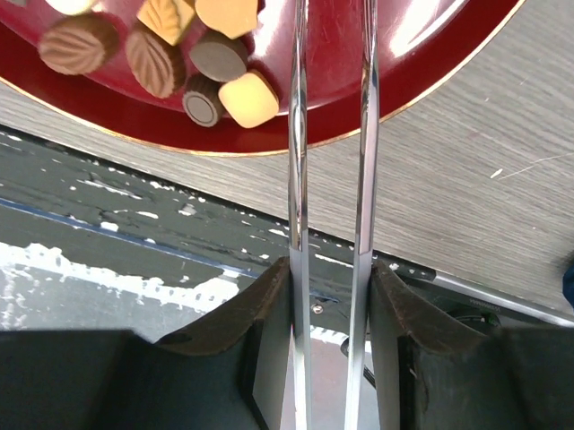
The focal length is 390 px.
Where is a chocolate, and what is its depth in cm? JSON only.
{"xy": [79, 44], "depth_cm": 17.9}
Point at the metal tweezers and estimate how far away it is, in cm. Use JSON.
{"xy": [298, 260], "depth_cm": 12.6}
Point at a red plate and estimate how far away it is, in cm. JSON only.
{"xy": [435, 31], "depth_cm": 18.9}
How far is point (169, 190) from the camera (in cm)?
26.0
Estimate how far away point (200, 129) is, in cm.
21.4
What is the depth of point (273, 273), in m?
0.12
